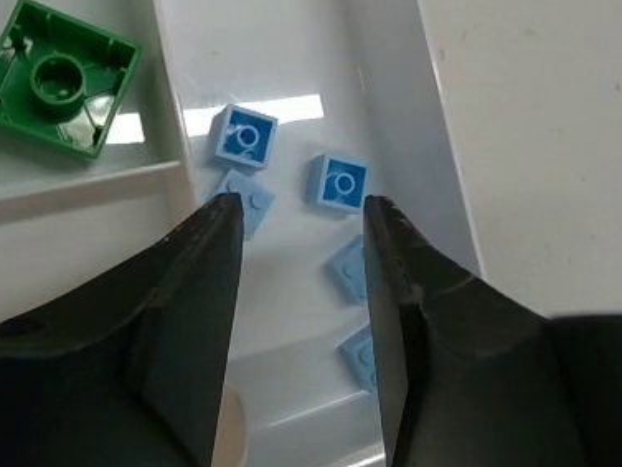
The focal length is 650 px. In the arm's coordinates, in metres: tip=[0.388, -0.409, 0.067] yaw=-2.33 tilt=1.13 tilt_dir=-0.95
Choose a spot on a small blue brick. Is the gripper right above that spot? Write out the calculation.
Small blue brick: at (339, 177)
Where the gripper would land: (258, 221)
Error right in the picture: about 0.024 m
Error up in the picture: about 0.014 m
Picture right, in the arm's axes = (cos(yaw), sin(yaw)) = (cos(-2.33), sin(-2.33)) = (-0.688, -0.725)
Picture up, in the arm's axes = (-sin(yaw), cos(yaw)) = (0.725, -0.688)
Move = error right * picture right + error up * picture up = 0.024 * (-0.688, -0.725) + 0.014 * (0.725, -0.688) = (-0.006, -0.027) m
Goal = tip + move = (0.388, -0.409) + (-0.006, -0.027) = (0.382, -0.436) m
Length of the move = sqrt((-0.006)^2 + (-0.027)^2) = 0.028 m
Lined up (within 0.02 m)? 0.028 >= 0.02, so no
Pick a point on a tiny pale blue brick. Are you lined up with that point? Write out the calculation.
Tiny pale blue brick: at (243, 132)
Where the gripper would land: (258, 221)
Error right in the picture: about -0.005 m
Error up in the picture: about 0.026 m
Picture right, in the arm's axes = (cos(yaw), sin(yaw)) = (cos(-2.33), sin(-2.33)) = (-0.688, -0.725)
Picture up, in the arm's axes = (-sin(yaw), cos(yaw)) = (0.725, -0.688)
Move = error right * picture right + error up * picture up = -0.005 * (-0.688, -0.725) + 0.026 * (0.725, -0.688) = (0.022, -0.014) m
Goal = tip + move = (0.388, -0.409) + (0.022, -0.014) = (0.410, -0.423) m
Length of the move = sqrt(0.022^2 + (-0.014)^2) = 0.026 m
Lined up (within 0.02 m)? 0.026 >= 0.02, so no
